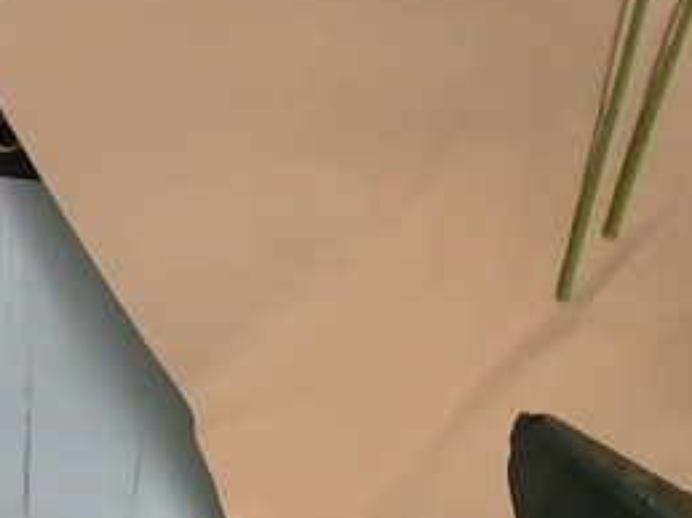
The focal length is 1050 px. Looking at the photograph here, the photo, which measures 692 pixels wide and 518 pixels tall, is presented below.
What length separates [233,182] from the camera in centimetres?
29.9

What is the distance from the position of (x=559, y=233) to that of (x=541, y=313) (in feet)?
0.12

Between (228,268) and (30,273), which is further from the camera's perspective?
(228,268)

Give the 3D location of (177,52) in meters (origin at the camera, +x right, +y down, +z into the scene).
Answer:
(-0.043, -0.052, 0.268)

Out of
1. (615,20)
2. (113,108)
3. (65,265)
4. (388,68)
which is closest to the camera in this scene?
(113,108)

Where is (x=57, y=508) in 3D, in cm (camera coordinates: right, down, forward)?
(-8.7, 7.5, 31.2)

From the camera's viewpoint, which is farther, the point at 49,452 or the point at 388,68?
the point at 388,68

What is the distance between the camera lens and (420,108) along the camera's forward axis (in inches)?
13.92

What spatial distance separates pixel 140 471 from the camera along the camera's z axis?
33.2 cm

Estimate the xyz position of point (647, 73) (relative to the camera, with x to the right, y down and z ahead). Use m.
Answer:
(0.123, -0.076, 0.460)

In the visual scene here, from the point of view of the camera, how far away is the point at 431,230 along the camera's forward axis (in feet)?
1.26

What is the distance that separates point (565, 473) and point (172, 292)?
18.0 centimetres

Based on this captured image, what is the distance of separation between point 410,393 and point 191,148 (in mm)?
168

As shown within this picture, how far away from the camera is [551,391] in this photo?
50.4 centimetres

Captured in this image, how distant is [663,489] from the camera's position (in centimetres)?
11.6

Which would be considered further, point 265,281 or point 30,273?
point 265,281

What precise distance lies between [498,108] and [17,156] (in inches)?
7.43

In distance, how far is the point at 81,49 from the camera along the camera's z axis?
244mm

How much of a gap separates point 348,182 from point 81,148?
10.8 cm

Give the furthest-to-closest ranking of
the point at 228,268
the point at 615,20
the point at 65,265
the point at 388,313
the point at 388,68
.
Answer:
1. the point at 615,20
2. the point at 388,313
3. the point at 388,68
4. the point at 228,268
5. the point at 65,265

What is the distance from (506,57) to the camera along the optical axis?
0.38 metres

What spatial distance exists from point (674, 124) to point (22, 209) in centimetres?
32.1

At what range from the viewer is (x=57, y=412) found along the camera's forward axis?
0.979 ft
